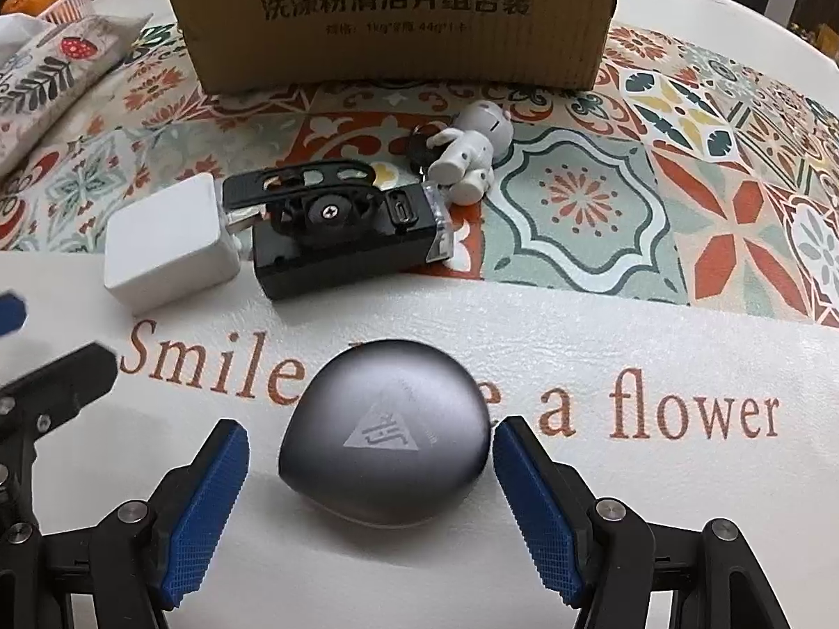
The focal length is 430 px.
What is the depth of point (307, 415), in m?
0.111
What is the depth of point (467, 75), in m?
0.202
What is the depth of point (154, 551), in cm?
6.5
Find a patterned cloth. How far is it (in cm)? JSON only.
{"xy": [689, 180], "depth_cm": 16.8}
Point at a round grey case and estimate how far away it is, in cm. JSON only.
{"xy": [387, 438], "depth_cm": 10.4}
